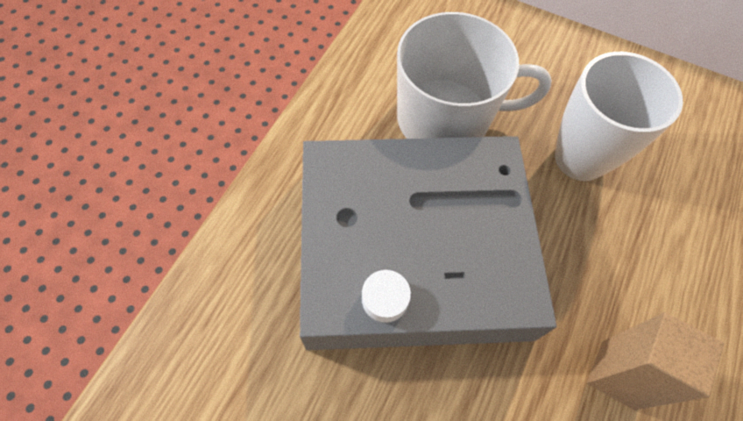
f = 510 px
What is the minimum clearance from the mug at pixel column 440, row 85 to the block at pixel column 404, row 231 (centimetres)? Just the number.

1

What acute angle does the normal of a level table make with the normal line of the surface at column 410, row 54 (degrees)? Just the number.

86

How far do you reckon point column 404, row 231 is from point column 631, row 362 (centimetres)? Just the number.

17

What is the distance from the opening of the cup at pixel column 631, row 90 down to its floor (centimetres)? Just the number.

9

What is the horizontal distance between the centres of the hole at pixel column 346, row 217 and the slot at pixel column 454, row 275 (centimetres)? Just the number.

9

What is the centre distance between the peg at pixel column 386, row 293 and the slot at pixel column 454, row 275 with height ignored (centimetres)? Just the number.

5

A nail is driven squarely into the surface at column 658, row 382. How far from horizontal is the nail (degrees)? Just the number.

0

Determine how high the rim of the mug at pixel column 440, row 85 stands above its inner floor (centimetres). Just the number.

8

